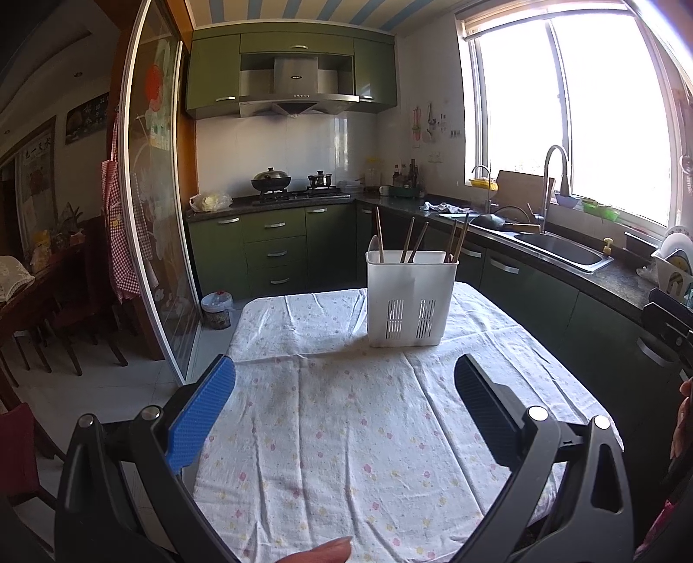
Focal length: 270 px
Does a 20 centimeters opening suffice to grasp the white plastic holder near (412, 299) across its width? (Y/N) Y
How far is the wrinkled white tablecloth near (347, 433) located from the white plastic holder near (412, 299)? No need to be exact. My estimate is 23 centimeters.
